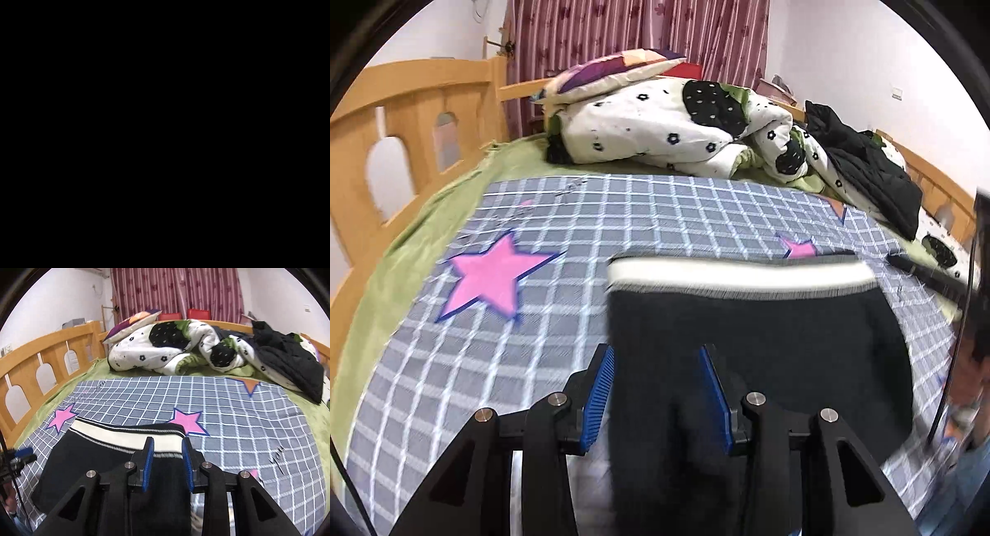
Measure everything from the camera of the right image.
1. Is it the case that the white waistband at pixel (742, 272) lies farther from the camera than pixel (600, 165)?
no
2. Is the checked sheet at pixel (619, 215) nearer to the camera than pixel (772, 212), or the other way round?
Looks like the checked sheet at pixel (619, 215).
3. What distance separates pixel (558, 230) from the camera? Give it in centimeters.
Its depth is about 35.4 centimeters.
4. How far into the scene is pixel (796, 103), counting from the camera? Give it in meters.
About 1.502 meters from the camera.
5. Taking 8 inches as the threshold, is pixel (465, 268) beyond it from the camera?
yes
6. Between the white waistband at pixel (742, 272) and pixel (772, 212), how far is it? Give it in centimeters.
Around 29.4 centimeters.
